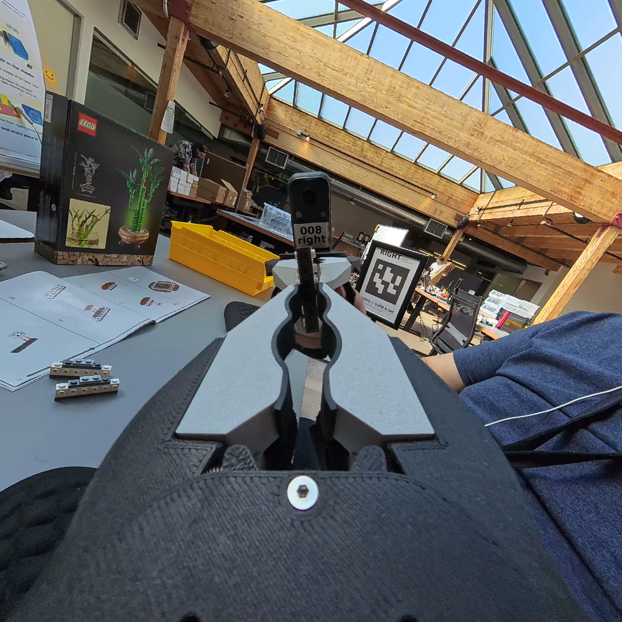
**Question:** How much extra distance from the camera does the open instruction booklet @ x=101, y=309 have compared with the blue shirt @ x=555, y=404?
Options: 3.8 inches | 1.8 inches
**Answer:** 3.8 inches

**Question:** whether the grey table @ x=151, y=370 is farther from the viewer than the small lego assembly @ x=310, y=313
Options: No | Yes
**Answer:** Yes

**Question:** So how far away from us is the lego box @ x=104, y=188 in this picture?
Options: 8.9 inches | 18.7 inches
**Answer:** 18.7 inches

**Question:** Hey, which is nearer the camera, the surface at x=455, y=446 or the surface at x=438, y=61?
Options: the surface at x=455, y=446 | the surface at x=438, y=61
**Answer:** the surface at x=455, y=446

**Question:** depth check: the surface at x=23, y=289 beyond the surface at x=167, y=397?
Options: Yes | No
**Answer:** Yes

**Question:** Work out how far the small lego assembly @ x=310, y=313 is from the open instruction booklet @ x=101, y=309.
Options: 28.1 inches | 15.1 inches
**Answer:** 15.1 inches

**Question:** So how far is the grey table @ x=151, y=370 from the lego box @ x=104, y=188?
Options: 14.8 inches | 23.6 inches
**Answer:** 14.8 inches

